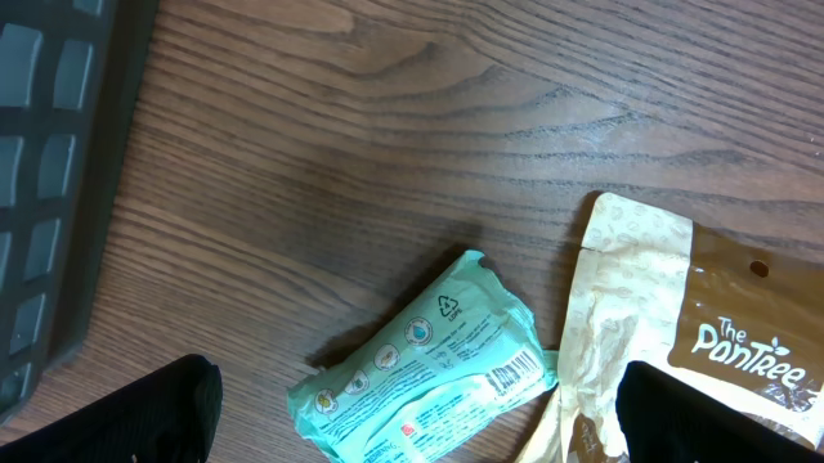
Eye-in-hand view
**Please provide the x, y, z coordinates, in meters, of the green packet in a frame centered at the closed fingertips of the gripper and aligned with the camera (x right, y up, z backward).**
[0.020, -0.028, -0.100]

